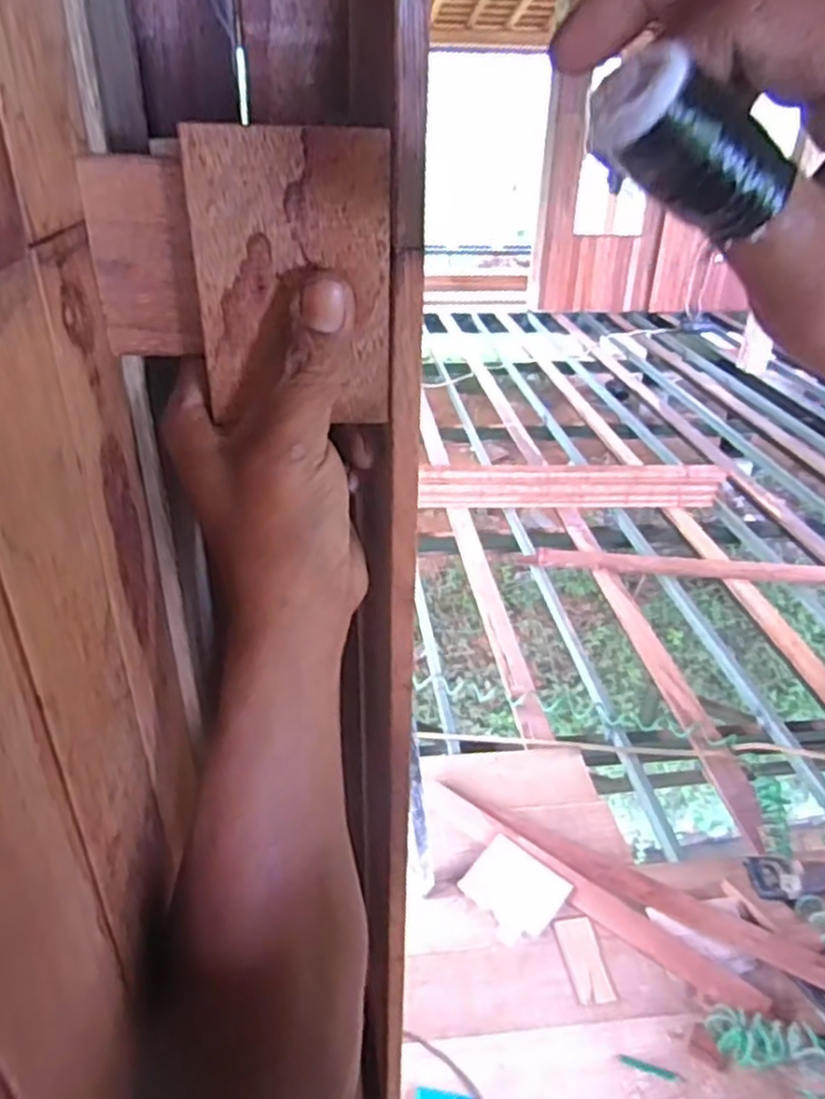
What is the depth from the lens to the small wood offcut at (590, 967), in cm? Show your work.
Edge pixels: (569, 918), (599, 1005)
Real span across the view ~ 20.1 cm
Span in pixels = sqrt((599 - 569)**2 + (1005 - 918)**2) = 92 px
Focal length ~ 750 px
Distance from the camera = focal length * real span / span in pixels = 750 * 20.1 / 92 = 163.9 cm
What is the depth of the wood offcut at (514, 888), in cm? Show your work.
Edge pixels: (474, 862), (550, 923)
Real span across the view ~ 23.1 cm
Span in pixels = sqrt((550 - 474)**2 + (923 - 862)**2) = 97 px
Distance from the camera = focal length * real span / span in pixels = 750 * 23.1 / 97 = 178.6 cm
